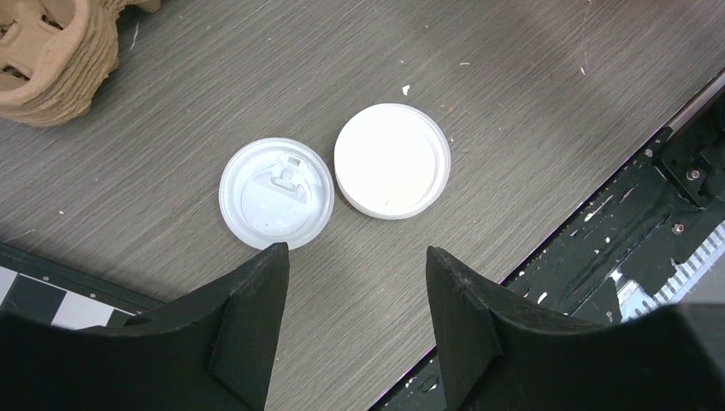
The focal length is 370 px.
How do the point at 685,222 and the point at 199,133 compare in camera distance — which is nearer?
the point at 199,133

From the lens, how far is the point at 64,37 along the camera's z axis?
0.761 feet

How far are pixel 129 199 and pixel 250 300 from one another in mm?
262

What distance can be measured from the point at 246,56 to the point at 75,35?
12.6 centimetres

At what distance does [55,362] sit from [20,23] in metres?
0.346

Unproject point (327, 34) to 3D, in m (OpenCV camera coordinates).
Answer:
(-0.032, -0.159, 0.338)

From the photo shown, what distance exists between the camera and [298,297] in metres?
0.312

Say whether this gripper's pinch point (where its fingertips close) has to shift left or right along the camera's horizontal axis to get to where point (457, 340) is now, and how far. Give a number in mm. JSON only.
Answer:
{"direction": "right", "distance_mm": 28}

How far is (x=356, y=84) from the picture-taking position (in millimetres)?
337

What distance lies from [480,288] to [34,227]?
35.1 cm

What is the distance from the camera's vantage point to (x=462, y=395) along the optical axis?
9.6 cm

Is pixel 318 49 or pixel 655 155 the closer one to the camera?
pixel 318 49

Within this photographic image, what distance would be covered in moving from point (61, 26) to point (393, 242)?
30.5 centimetres

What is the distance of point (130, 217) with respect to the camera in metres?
0.301

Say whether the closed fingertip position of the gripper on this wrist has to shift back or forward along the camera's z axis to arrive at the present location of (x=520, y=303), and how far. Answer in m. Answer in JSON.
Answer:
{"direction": "back", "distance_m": 0.062}

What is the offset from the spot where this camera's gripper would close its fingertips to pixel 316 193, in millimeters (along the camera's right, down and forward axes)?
(-36, -30, 160)

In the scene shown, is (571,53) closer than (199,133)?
No

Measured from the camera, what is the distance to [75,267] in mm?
291

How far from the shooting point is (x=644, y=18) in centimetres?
38.4

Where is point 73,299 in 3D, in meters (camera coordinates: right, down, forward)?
(-0.214, 0.067, 0.270)

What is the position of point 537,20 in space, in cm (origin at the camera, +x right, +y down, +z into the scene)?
(17.6, -18.8, 36.8)

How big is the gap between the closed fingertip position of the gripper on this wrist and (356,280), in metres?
0.175

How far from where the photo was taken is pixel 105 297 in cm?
27.3

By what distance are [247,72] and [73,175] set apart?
166mm

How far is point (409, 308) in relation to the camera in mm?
323
